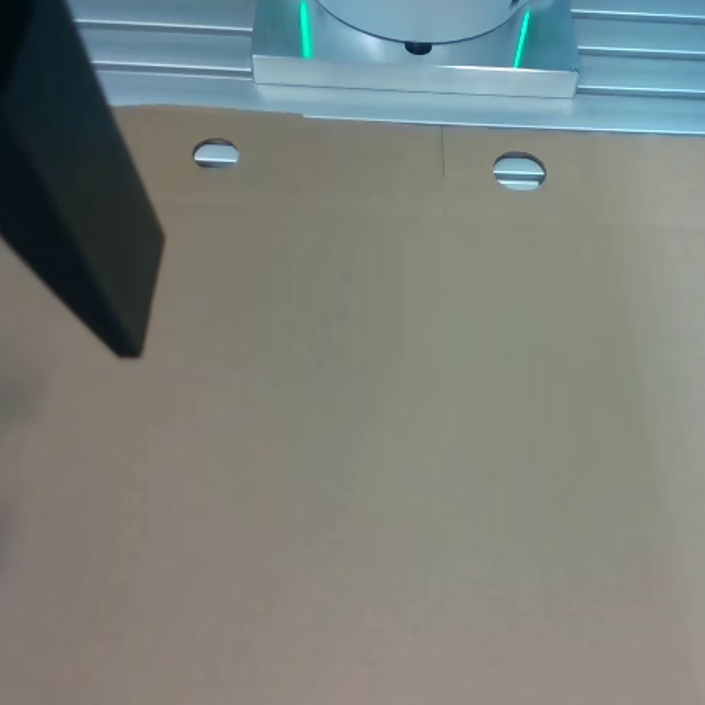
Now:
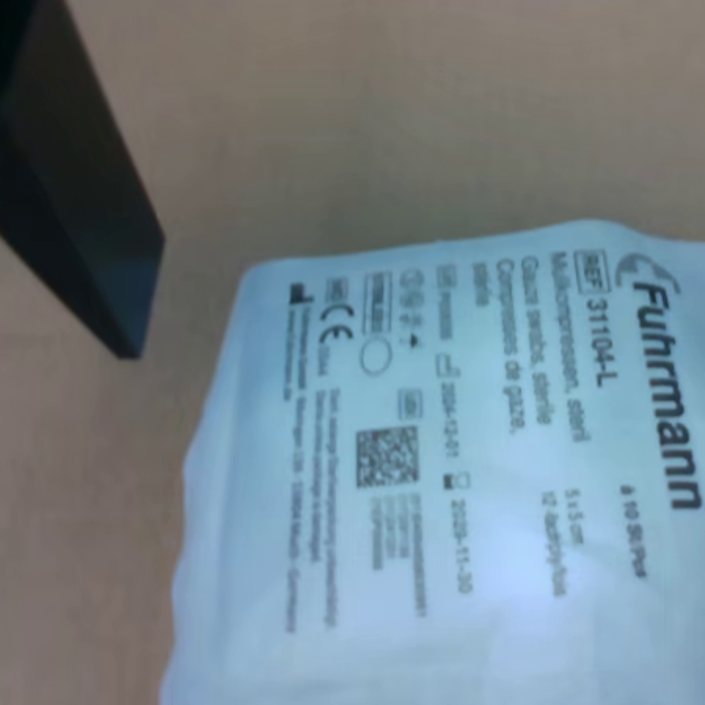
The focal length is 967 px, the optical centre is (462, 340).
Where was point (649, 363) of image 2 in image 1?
out of view
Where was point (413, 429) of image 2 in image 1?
out of view
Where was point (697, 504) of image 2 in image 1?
out of view
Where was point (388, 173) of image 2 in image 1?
out of view
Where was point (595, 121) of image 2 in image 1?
out of view
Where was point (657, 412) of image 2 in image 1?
out of view
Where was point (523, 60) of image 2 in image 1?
[401, 689]
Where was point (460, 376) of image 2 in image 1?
out of view
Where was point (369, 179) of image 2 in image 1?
out of view
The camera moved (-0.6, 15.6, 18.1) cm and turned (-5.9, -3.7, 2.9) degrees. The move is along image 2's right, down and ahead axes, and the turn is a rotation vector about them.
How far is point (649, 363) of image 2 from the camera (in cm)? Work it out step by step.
Same point in image 1: out of view, so can't triangulate
Estimated depth ≈ 12.8 cm
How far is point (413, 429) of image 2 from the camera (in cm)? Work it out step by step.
Same point in image 1: out of view, so can't triangulate
Estimated depth ≈ 12.4 cm
